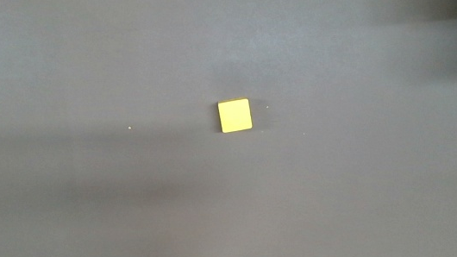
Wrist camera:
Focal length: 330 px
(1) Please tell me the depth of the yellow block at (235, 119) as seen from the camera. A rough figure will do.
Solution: 0.55 m
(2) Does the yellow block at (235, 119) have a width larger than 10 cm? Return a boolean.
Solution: False
